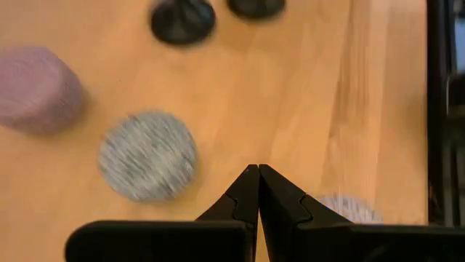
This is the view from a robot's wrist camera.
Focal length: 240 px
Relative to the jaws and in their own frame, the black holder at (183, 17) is 2.4 inches to the left, 3.3 inches up and 6.1 inches forward.
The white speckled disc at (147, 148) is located 3.1 inches from the end effector's fingertips.
